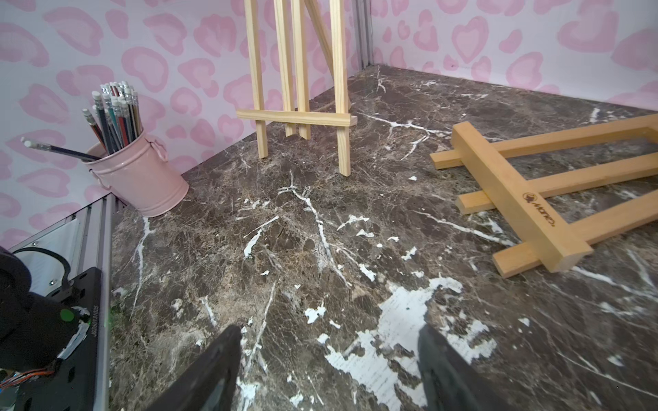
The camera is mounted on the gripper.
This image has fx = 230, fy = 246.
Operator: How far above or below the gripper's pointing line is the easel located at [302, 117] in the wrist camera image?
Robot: 47 mm up in the tool frame.
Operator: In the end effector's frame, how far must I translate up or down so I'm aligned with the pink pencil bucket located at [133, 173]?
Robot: Move 27 mm down.
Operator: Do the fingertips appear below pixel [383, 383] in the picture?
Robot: No.
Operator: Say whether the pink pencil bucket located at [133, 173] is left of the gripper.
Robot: yes
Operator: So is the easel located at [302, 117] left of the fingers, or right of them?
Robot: Left, no doubt.
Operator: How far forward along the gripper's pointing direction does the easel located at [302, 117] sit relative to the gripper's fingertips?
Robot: Roughly 288 mm ahead of the tips.
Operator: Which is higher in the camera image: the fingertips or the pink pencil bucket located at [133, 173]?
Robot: In the camera image, the pink pencil bucket located at [133, 173] appears higher than the fingertips.
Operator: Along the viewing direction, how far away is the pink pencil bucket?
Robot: 353 mm or so.
